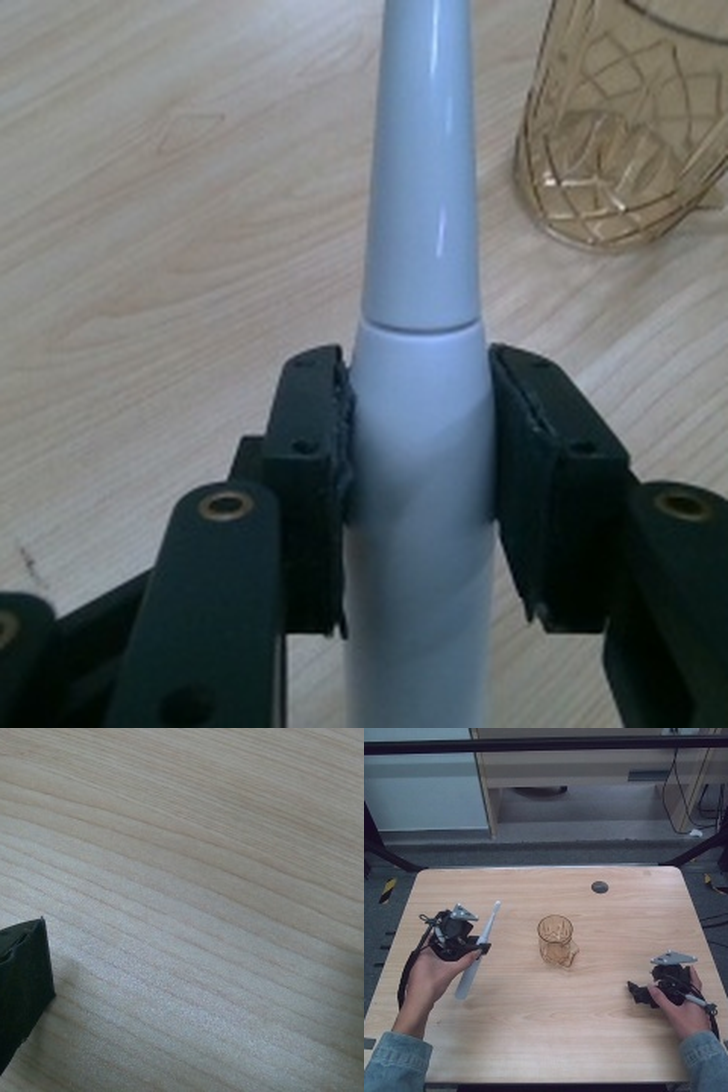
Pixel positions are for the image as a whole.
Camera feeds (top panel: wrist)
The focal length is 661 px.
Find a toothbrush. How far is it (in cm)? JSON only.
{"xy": [419, 395], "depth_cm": 8.6}
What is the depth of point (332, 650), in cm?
20.1
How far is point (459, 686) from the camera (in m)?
0.106
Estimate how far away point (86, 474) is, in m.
0.222
